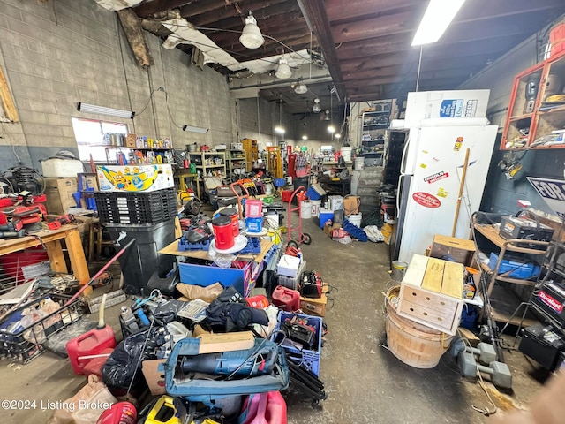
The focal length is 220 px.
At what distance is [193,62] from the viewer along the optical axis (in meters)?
6.91

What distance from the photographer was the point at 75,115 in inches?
170

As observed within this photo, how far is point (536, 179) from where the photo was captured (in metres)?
2.04

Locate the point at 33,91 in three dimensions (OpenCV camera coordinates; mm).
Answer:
(-4257, -2064, 3721)

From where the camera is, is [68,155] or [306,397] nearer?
[306,397]

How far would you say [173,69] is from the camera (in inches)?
260

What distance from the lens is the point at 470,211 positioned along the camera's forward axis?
2975 mm

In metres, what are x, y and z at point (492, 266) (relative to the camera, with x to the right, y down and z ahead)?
(2.10, 0.54, 2.17)

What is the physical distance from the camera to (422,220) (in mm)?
3188

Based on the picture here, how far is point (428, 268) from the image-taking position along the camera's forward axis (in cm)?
195

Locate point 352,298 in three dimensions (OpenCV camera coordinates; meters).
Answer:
(0.89, 1.10, 2.77)

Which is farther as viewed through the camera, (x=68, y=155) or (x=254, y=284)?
(x=68, y=155)

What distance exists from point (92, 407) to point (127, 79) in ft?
21.5

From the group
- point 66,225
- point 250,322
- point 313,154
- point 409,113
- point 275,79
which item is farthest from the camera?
point 313,154

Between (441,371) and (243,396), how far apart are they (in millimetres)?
1666

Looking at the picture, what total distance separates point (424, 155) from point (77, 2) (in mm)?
6918

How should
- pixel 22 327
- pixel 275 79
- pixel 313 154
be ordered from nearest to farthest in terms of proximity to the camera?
pixel 22 327 → pixel 275 79 → pixel 313 154

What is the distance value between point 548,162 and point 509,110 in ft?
2.29

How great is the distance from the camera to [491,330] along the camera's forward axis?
6.19ft

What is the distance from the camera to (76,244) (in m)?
2.78

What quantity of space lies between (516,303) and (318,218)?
13.2 ft

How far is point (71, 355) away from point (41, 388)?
32 cm

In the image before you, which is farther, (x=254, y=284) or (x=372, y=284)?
(x=372, y=284)
